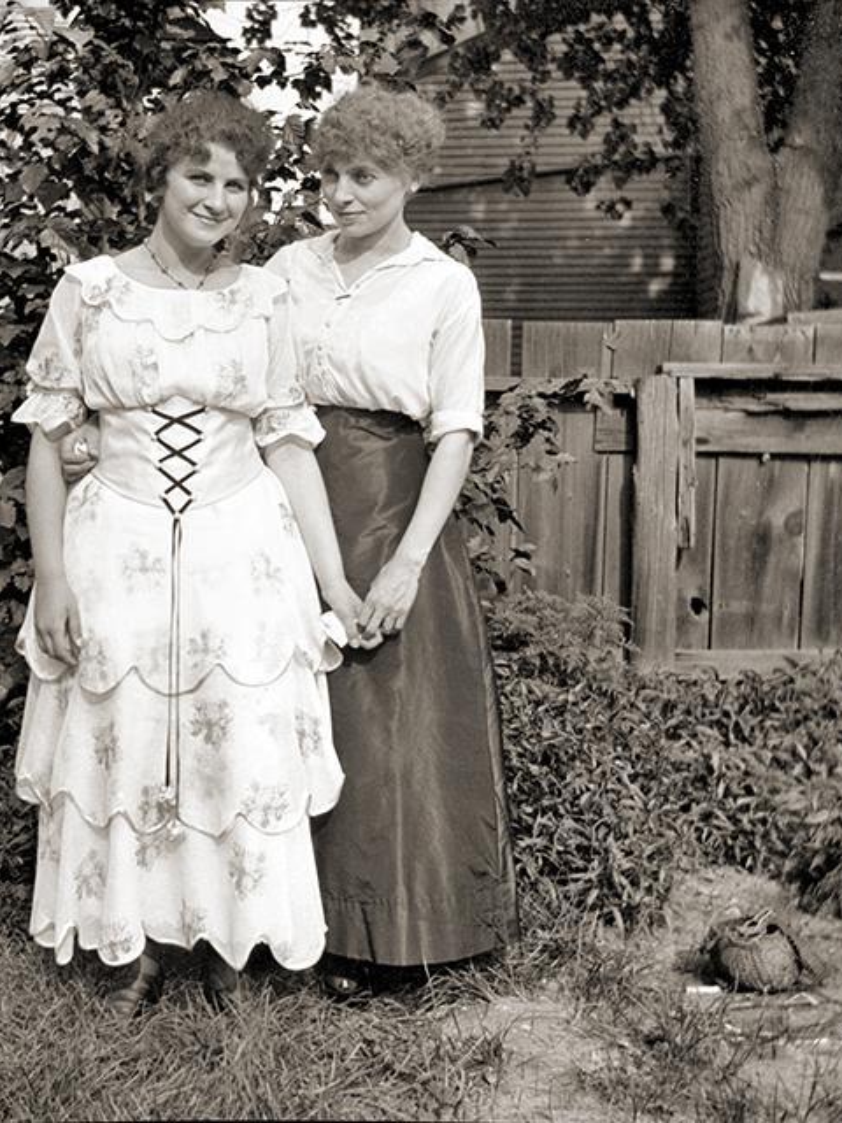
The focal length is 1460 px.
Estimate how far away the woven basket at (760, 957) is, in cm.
359.8
